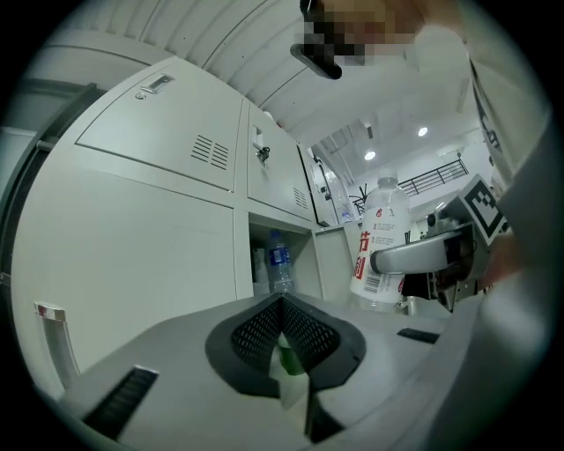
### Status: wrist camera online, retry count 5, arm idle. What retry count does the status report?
5 retries

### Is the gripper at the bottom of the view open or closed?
It looks closed or nearly so, with the black textured fingertips meeting at the front.

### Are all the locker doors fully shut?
No, one of the lower compartments is open.

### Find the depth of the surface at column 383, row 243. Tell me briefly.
Around 12.5 centimetres.

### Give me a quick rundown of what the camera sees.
A fisheye view of pale metal lockers with a bottle inside an open compartment, another bottle with a white label held by a gripper on the right, and black textured gripper fingers in the foreground.

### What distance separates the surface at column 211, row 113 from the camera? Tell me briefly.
22.5 centimetres.

